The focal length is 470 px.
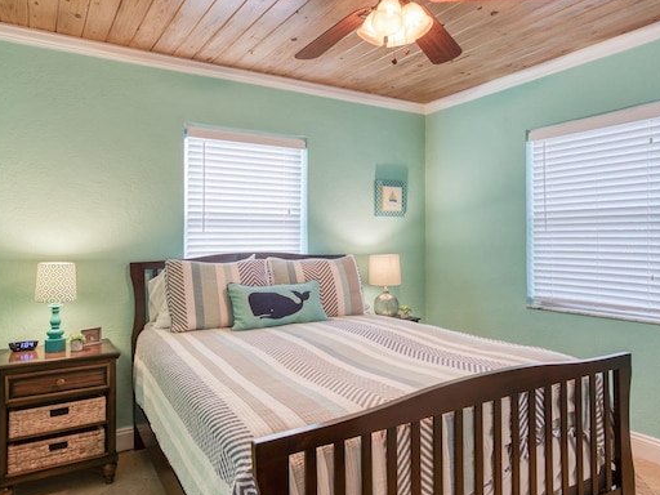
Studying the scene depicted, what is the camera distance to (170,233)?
3038mm

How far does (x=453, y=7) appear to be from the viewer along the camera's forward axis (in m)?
2.42

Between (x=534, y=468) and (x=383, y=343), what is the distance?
876 mm

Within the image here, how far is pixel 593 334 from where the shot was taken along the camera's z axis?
3.02 meters

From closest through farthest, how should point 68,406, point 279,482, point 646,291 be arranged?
1. point 279,482
2. point 68,406
3. point 646,291

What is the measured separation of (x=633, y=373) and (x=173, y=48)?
340 cm

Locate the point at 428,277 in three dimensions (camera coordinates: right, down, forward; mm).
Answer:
(876, 270, 4212)

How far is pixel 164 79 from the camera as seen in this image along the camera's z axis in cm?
302

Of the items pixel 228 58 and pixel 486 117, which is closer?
pixel 228 58

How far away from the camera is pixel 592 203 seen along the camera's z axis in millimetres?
3056

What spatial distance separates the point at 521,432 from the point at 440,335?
0.89 m

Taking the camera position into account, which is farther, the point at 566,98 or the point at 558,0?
the point at 566,98

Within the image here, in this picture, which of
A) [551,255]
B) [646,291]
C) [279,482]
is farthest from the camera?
[551,255]

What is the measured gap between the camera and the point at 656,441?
8.93 ft

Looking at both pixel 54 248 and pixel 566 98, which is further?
pixel 566 98

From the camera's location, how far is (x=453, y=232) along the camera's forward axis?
3993 millimetres

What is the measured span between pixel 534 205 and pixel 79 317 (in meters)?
3.10

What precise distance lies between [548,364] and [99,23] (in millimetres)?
2727

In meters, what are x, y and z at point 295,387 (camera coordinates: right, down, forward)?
(-0.12, 0.48, 1.60)

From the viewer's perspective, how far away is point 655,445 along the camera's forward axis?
2.72m

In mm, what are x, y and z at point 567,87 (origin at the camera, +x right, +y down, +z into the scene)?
(1566, -1059, 3150)

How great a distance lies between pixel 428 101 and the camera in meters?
4.11

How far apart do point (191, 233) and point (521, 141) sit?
2.44m
